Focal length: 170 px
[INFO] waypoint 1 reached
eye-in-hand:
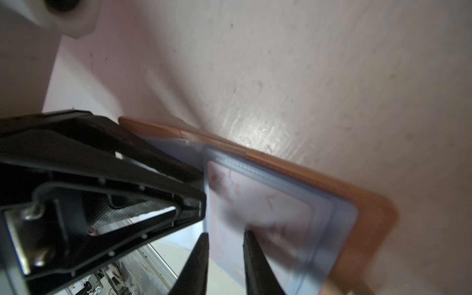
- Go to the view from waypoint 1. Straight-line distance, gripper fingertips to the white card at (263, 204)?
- Around 0.030 m
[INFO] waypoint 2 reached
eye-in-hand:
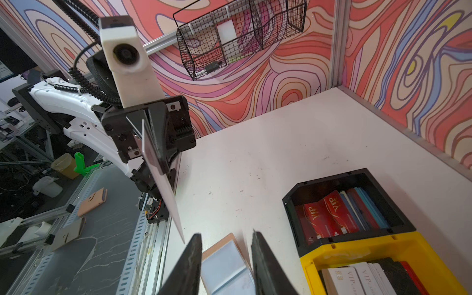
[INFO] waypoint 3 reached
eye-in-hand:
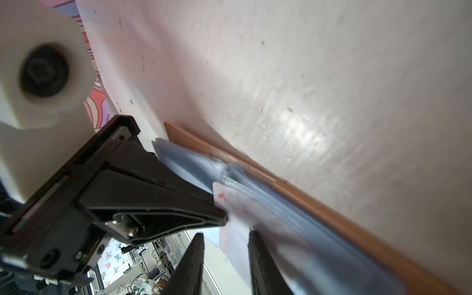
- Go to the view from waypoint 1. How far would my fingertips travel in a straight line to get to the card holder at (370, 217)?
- Around 0.068 m
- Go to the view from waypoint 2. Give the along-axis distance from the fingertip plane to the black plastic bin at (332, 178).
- Around 0.234 m
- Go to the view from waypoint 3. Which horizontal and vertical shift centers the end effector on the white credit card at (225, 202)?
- 0.003 m left, then 0.014 m up
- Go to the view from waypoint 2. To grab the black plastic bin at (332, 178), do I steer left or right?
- Right
